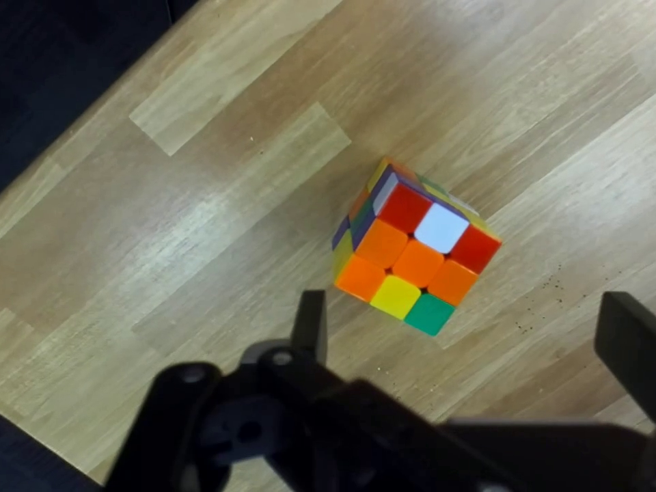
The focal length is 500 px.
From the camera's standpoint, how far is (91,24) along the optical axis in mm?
941

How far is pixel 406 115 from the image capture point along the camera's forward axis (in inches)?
10.09

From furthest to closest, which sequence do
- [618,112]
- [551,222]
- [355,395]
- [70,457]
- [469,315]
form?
[70,457]
[469,315]
[551,222]
[618,112]
[355,395]

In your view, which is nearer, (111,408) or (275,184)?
(275,184)

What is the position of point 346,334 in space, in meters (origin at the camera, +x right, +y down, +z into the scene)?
(0.012, 0.054, 0.306)

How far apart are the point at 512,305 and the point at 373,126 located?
0.138 meters

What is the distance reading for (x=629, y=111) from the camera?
0.253m

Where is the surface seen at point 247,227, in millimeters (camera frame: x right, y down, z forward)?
(-44, -10, 281)

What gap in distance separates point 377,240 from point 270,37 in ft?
0.367

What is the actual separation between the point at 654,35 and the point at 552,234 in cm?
11.3

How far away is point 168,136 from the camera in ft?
0.862

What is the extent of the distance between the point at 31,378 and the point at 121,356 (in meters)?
0.057

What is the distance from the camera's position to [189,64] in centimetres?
24.9

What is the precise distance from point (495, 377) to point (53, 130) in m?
0.988

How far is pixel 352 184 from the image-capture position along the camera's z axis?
10.65 inches

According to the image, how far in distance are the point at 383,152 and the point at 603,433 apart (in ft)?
0.639

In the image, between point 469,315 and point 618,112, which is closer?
point 618,112

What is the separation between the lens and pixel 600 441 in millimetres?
88

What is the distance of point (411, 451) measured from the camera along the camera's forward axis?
0.079m

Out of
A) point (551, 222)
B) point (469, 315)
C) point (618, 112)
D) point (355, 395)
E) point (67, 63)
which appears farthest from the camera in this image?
point (67, 63)

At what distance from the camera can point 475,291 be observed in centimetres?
29.5

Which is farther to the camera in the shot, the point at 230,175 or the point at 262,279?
the point at 262,279

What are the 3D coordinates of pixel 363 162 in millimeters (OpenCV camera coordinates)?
(19, -45, 266)
